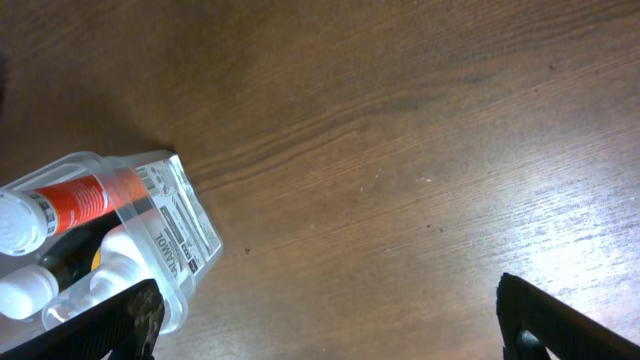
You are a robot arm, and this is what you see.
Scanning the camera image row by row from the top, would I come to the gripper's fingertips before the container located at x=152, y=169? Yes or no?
no
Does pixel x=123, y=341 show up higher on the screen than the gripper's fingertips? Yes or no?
no
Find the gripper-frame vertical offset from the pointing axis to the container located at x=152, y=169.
down 2.7 cm
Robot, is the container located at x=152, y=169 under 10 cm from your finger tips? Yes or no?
no
